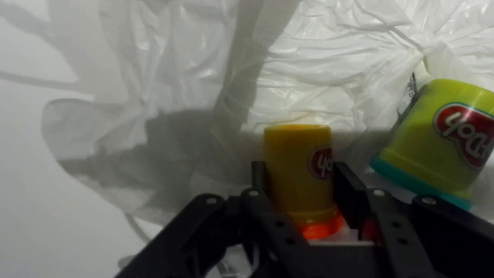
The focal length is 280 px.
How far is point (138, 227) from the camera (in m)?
0.235
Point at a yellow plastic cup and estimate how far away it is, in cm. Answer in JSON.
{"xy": [299, 174], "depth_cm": 14.6}
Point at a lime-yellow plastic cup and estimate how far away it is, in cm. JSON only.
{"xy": [444, 135], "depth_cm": 13.7}
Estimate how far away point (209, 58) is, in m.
0.176
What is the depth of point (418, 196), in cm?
12.2
